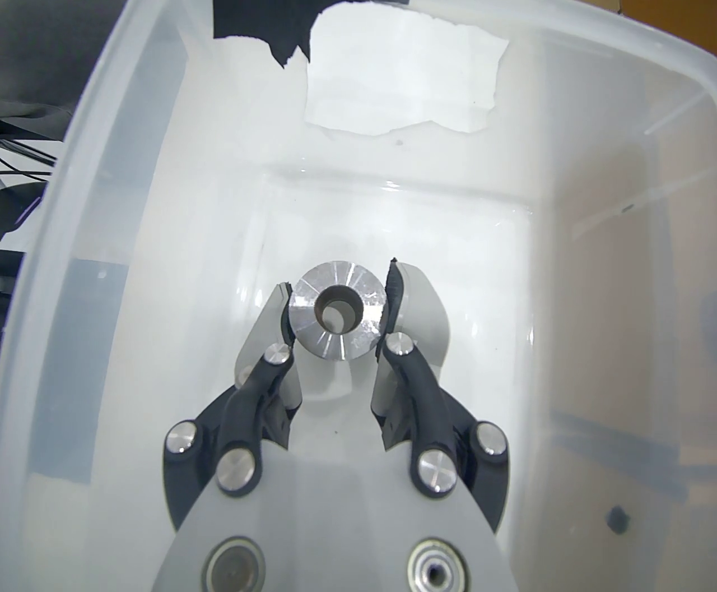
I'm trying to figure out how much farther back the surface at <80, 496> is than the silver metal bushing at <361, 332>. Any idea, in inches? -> 1.2 inches
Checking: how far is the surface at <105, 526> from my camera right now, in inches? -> 5.1 inches
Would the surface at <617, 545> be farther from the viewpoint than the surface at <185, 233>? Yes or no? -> no
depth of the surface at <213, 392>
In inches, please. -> 5.7 inches
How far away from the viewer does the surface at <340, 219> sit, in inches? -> 6.4 inches
